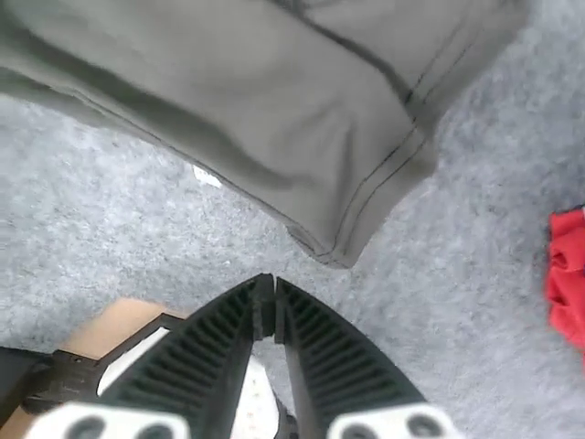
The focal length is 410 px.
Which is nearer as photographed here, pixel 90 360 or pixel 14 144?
pixel 14 144

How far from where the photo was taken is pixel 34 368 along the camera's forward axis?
24.6 centimetres

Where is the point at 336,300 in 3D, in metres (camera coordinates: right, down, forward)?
(0.020, 0.045, 0.229)

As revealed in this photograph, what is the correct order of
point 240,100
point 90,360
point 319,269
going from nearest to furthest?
1. point 240,100
2. point 319,269
3. point 90,360

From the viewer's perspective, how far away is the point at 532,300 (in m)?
0.23

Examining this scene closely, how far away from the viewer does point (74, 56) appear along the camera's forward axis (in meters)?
0.18

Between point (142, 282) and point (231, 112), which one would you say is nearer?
point (231, 112)

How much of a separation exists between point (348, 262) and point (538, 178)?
101 millimetres

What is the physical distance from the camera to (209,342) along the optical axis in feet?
0.32

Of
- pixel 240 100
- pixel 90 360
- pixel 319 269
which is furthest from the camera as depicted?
pixel 90 360

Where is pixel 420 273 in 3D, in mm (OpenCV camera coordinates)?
(63, 29, 218)

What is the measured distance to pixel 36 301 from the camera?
0.772 feet

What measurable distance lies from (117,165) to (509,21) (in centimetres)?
18.9

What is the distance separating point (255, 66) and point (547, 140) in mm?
139

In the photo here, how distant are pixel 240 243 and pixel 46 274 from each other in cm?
11.1

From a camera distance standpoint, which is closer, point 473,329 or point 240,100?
point 240,100

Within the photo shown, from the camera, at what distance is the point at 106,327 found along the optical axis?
245mm

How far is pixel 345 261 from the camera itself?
0.719 feet

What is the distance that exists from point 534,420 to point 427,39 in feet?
0.80

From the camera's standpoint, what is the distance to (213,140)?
196 millimetres

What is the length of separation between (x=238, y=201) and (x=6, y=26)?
0.13 metres

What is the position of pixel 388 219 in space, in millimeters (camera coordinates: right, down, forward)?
(45, 0, 210)

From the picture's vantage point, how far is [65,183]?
0.21 m
